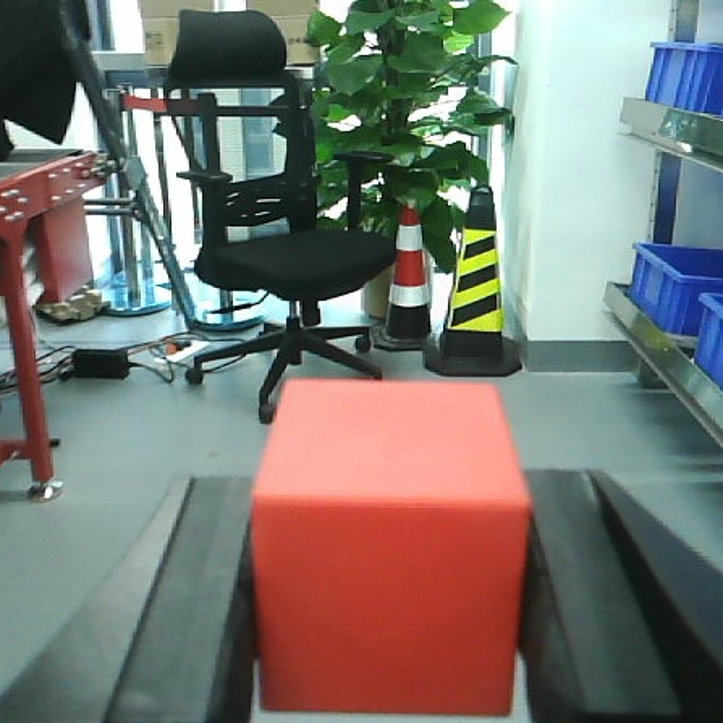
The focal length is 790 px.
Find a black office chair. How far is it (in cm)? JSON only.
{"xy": [285, 254], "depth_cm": 235.2}
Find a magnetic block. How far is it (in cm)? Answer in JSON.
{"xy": [390, 544], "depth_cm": 8.8}
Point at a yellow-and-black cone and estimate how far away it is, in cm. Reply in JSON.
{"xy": [474, 287], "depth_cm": 260.2}
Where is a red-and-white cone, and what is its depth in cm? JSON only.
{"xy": [410, 280], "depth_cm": 284.1}
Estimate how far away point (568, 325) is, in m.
2.587
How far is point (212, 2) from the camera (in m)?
2.840
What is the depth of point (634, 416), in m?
2.325
